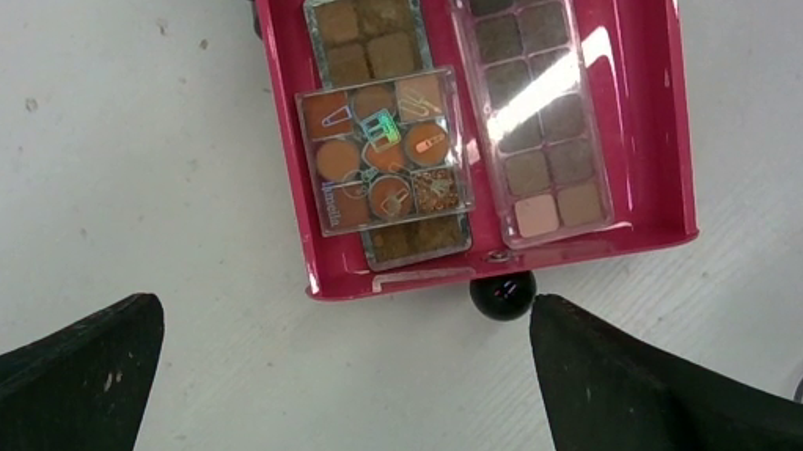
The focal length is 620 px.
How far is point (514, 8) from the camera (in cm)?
27.4
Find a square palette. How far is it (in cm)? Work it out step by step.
Pixel: (511, 3)
Edge pixels: (475, 110), (587, 85)
Size in the image = √((587 - 475)² + (110 - 85)²) = 115 px
Actual size ≈ 5.3 cm
Distance = focal length × actual size / size in the image = 620 × 5.3 / 115 = 28.6 cm
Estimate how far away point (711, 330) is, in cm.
32.9
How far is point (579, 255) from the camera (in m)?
0.26
